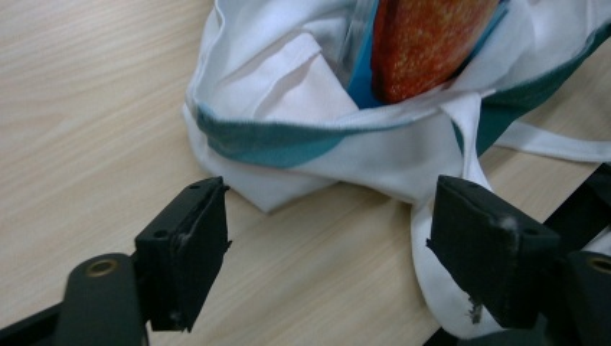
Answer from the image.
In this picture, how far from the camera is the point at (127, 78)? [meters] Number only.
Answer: 0.224
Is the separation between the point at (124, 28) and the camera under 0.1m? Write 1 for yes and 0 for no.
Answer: 0
